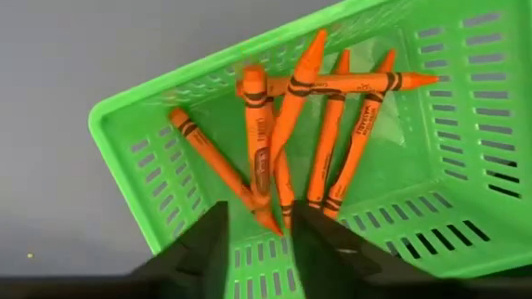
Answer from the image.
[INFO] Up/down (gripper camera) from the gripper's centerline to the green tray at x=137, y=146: Up.
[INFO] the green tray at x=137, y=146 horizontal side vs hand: Left.
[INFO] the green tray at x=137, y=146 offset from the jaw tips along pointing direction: 2.9 cm.
